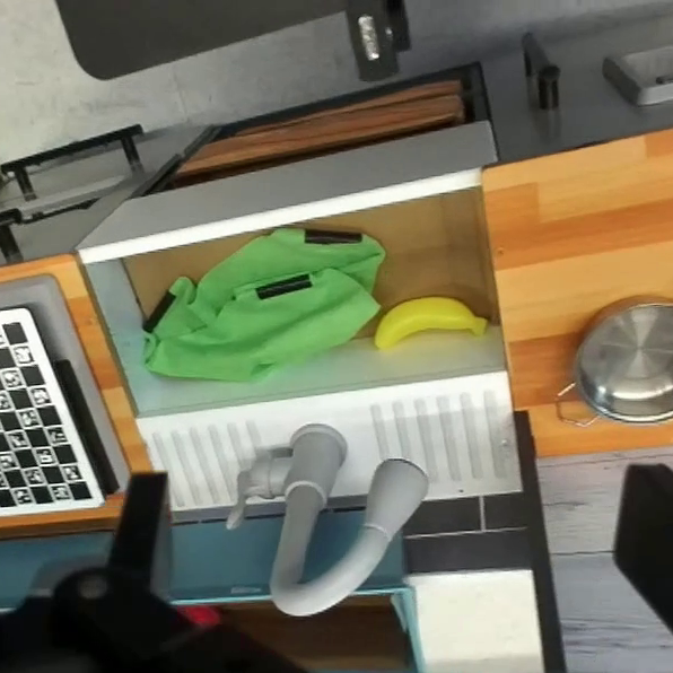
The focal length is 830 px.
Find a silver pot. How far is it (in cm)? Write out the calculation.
Pixel: (652, 346)
Endpoints: (645, 296), (651, 422)
Span in pixels = sqrt((651 - 645)^2 + (422 - 296)^2) = 126 px
Physical span ≈ 9.5 cm
Distance from the camera = focal length * physical span / span in pixels = 830 * 9.5 / 126 = 62.6 cm
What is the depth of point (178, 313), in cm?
77.7
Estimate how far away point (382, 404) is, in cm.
69.1
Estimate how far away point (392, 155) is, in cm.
71.5
